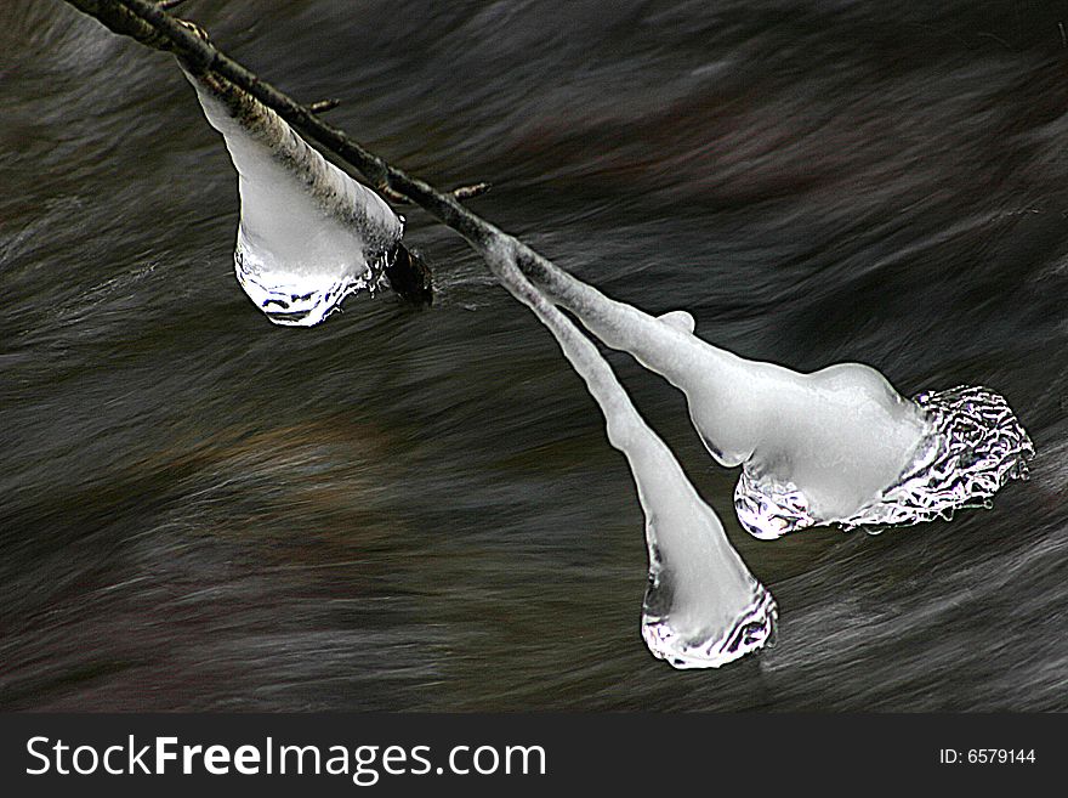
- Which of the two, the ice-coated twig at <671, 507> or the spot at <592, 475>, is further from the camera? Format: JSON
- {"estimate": "spot at <592, 475>"}
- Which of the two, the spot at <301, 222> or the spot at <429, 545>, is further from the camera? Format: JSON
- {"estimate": "spot at <429, 545>"}
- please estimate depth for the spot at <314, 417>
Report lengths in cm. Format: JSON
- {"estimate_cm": 87}
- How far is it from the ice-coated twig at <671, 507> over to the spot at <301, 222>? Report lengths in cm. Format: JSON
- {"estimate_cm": 14}
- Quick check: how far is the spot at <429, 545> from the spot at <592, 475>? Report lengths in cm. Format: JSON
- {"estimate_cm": 7}
